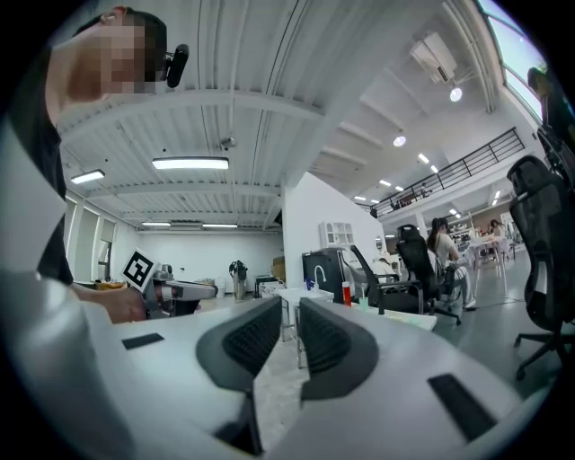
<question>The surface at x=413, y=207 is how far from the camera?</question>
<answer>4.68 m.</answer>
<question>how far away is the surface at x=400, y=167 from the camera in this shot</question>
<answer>4.95 m.</answer>
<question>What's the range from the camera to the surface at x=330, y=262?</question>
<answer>1.95 m.</answer>
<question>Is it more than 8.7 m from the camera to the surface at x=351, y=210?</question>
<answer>No.</answer>
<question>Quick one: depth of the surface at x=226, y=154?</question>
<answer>1.89 m.</answer>
